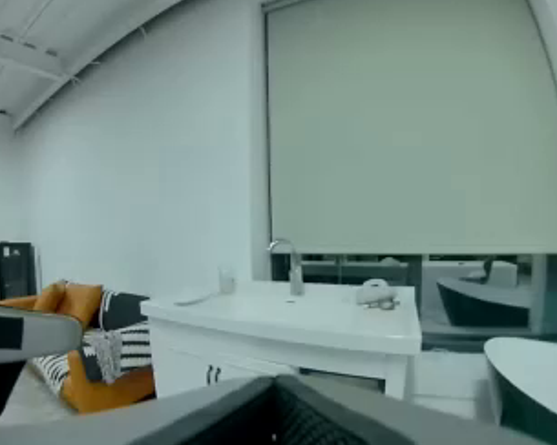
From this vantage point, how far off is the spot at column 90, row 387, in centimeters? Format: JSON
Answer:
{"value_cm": 103.4}
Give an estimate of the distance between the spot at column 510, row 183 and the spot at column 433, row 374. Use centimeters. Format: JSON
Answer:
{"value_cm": 93.4}
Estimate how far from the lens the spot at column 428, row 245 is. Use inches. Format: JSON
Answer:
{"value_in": 46.7}
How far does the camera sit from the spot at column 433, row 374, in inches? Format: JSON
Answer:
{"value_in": 40.8}
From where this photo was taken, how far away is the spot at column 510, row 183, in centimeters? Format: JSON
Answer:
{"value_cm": 102.9}
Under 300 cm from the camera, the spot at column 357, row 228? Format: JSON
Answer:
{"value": true}
